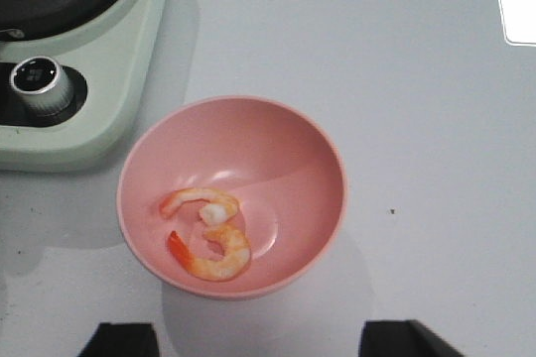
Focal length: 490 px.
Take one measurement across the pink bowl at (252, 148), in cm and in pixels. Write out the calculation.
Real size ≈ 13.3 cm
Edges: (117, 197), (345, 197)
Apparent size = 345 - 117 = 228 px
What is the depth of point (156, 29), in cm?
37.5
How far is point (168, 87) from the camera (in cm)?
39.9
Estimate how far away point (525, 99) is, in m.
0.375
